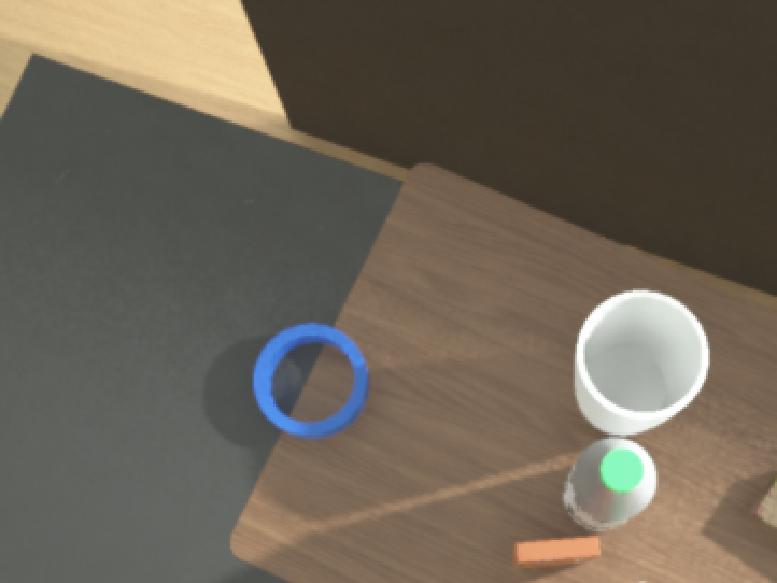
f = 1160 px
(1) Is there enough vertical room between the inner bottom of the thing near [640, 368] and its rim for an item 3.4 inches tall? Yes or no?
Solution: Yes.
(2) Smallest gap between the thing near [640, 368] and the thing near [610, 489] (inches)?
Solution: 0.6
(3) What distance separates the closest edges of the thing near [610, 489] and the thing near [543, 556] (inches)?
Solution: 0.5
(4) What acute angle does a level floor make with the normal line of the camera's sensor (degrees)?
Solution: 73
